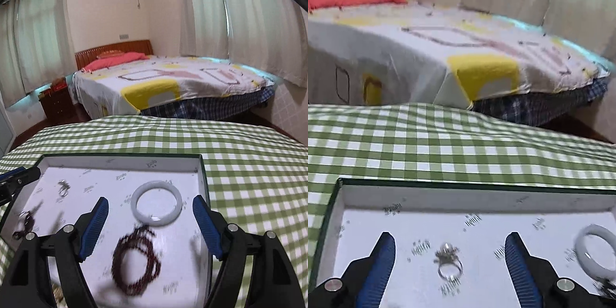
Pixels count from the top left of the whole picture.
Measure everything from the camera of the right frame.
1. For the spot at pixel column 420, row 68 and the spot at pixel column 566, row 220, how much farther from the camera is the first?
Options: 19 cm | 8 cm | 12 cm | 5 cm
19 cm
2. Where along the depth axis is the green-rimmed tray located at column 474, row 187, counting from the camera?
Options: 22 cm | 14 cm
22 cm
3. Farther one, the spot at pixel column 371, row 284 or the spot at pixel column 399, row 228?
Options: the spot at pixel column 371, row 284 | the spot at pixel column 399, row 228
the spot at pixel column 399, row 228
